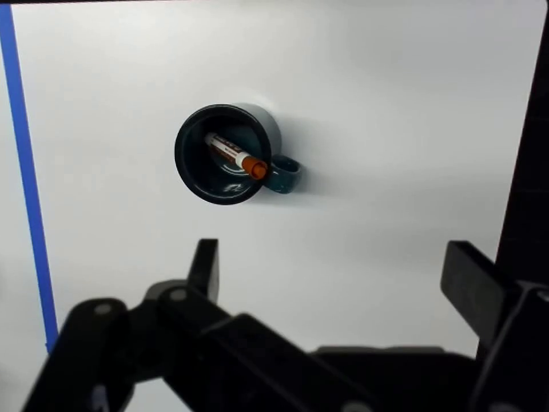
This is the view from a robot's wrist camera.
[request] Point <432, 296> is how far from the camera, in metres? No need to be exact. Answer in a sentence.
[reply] Point <432, 296> appears at a camera distance of 0.53 metres.
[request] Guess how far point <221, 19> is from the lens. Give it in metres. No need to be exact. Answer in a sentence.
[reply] Point <221, 19> sits 0.47 metres from the camera.
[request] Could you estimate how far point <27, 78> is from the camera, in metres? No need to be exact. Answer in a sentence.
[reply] Point <27, 78> has a depth from the camera of 0.53 metres.
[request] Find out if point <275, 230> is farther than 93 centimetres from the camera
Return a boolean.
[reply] False
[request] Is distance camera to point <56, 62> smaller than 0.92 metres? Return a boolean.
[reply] True
